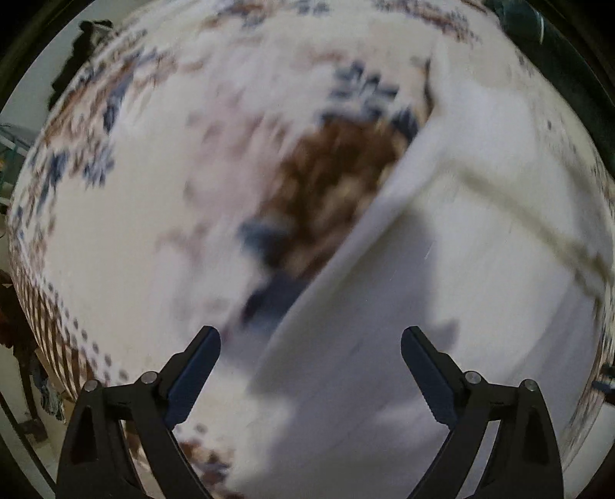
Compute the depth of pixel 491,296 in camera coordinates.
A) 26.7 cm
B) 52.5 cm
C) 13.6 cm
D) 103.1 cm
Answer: C
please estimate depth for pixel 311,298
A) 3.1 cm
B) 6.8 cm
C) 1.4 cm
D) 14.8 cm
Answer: D
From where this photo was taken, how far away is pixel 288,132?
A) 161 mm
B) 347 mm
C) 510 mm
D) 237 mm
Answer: A
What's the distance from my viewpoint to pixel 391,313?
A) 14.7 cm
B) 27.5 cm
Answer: A
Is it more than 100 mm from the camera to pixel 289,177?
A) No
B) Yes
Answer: B
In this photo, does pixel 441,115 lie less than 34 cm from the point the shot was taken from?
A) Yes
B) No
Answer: A
